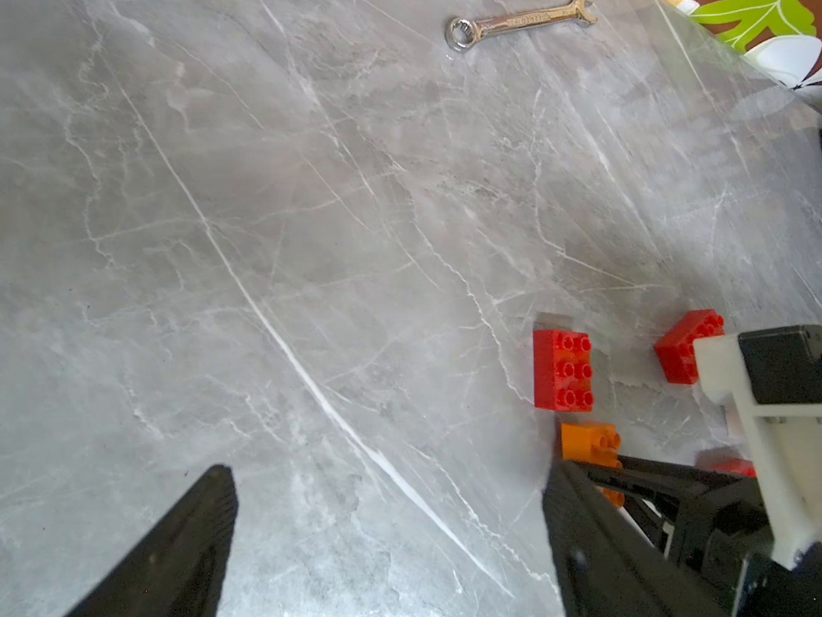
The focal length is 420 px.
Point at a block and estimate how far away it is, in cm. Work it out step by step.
Location: (673, 353)
Endpoints: (664, 374), (722, 318)
Size in pixels = √((722 - 664)² + (374 - 318)²) = 81 px
True size ≈ 6.9 cm
Distance from the camera = focal length · true size / size in pixels = 420 · 6.9 / 81 = 35.8 cm
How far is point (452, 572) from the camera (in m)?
0.24
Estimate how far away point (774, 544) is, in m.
0.18
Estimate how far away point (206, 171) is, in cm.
22.4
